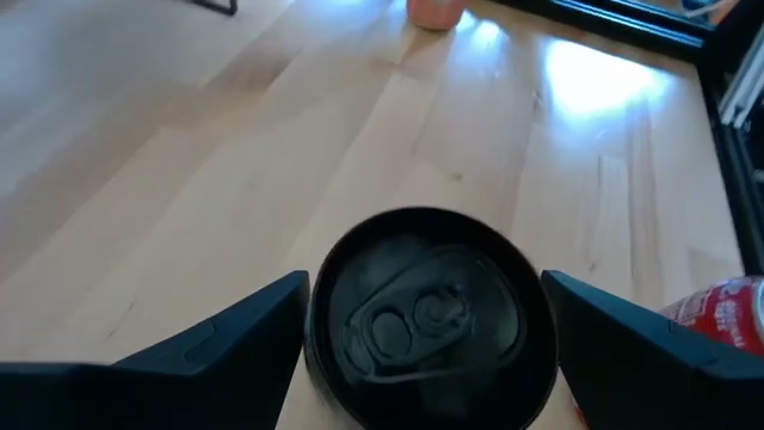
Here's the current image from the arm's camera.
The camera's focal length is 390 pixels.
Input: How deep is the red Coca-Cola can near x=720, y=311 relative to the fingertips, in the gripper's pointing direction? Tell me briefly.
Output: The red Coca-Cola can near x=720, y=311 is 1 inch ahead.
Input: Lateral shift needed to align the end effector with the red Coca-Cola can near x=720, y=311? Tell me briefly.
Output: Just about 5 inches to the right.
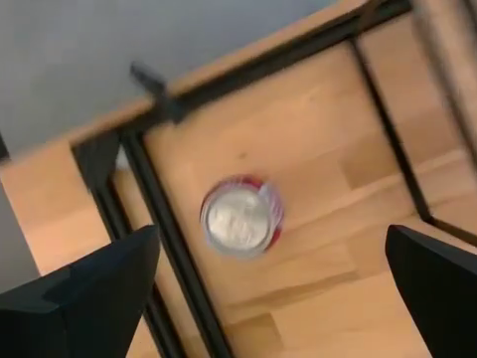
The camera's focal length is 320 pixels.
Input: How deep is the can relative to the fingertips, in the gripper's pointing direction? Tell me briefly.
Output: The can is 4 inches ahead.
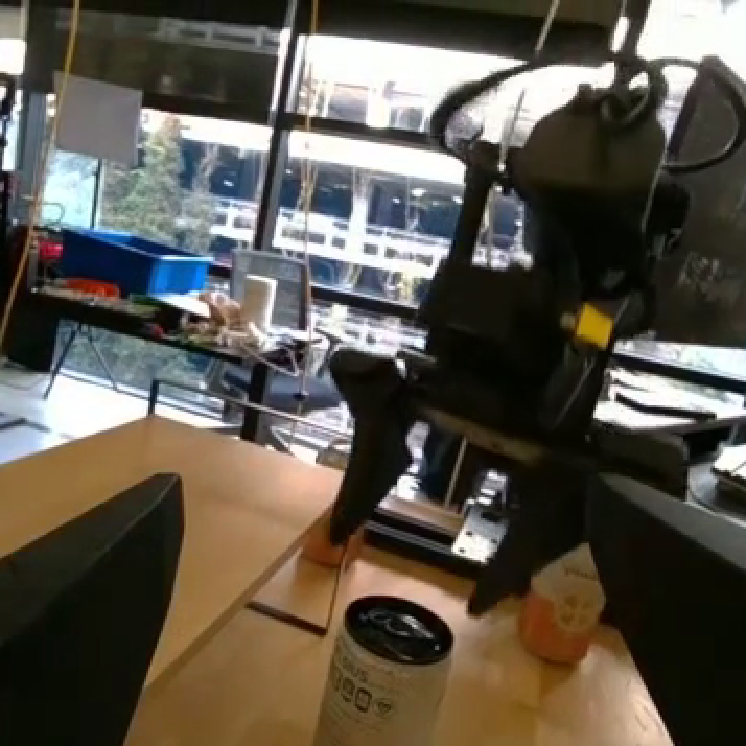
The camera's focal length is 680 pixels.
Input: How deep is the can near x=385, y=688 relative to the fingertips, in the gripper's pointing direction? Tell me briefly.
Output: The can near x=385, y=688 is 5 inches ahead.
